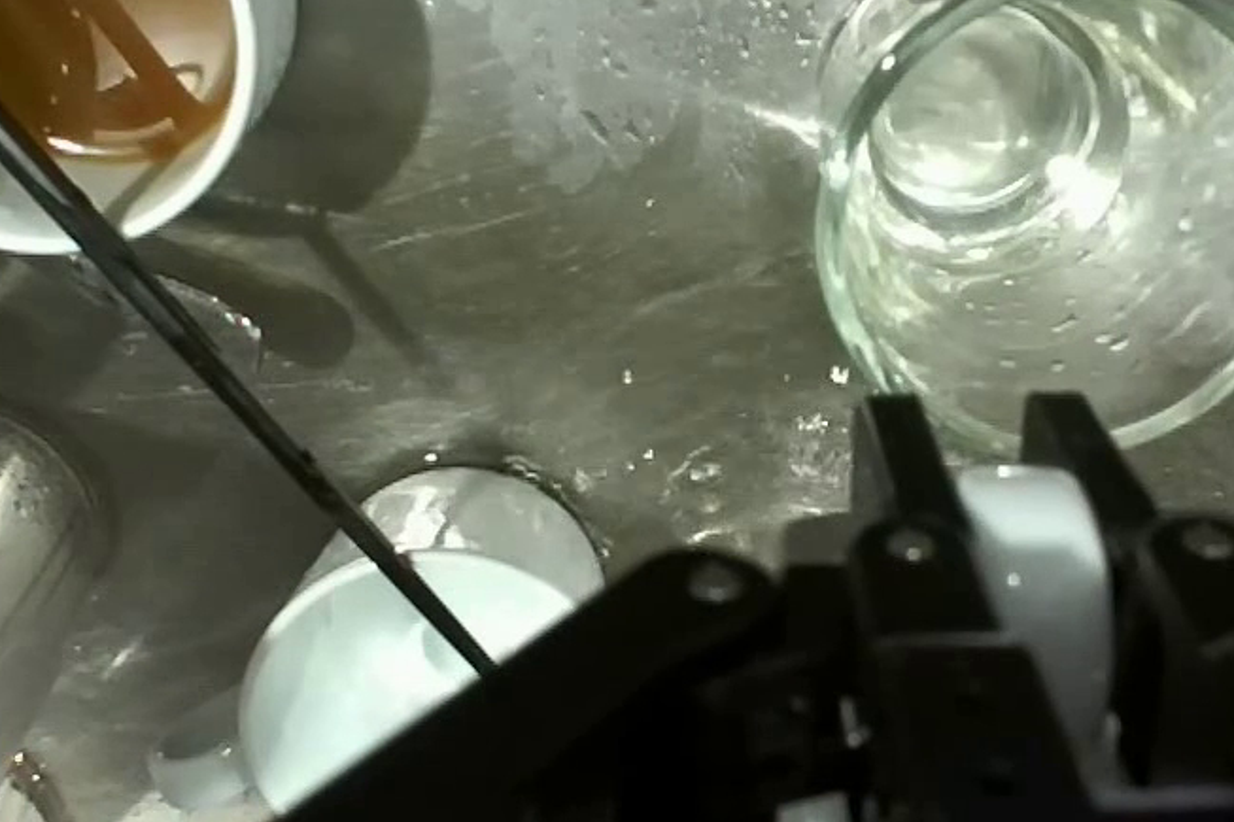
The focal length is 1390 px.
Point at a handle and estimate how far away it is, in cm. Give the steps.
Position in the image: (193, 758)
Edges: (191, 711), (203, 810)
Size in pixels = √((203 - 191)² + (810 - 711)²) = 100 px
Real size ≈ 2.5 cm
Depth = focal length × real size / size in pixels = 1390 × 2.5 / 100 = 34.8 cm
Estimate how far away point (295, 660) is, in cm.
31.1
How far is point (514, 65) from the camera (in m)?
0.337
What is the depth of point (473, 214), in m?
0.349
